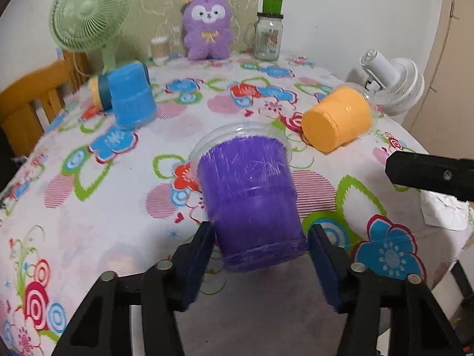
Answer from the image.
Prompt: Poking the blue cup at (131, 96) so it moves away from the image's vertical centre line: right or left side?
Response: right

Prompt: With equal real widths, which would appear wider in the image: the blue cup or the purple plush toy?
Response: the blue cup

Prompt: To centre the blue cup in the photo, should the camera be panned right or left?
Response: left

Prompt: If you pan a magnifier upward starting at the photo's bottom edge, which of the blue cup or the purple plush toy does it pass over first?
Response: the blue cup

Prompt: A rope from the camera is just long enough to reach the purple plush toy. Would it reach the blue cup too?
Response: yes

